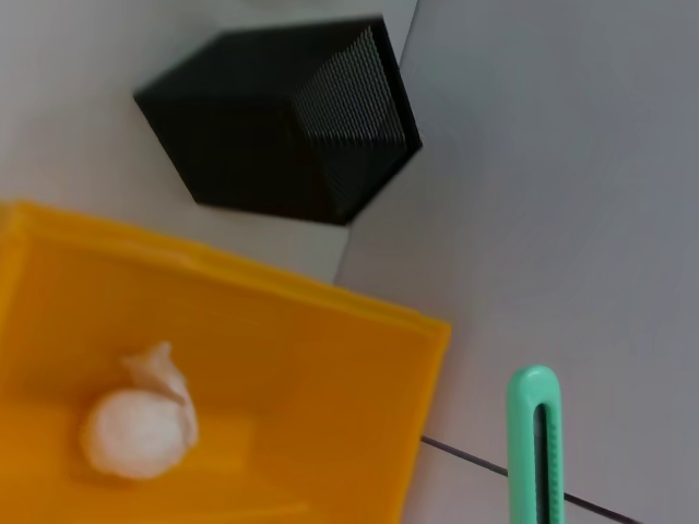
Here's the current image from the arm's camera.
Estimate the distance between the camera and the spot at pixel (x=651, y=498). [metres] 0.313
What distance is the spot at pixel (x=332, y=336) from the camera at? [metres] 0.398
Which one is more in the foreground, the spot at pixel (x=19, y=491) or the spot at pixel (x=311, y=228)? spot at pixel (x=19, y=491)
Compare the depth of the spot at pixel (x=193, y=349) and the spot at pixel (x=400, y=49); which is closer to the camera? spot at pixel (x=193, y=349)
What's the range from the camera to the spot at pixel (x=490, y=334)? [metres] 0.385
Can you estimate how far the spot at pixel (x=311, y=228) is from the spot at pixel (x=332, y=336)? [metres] 0.084
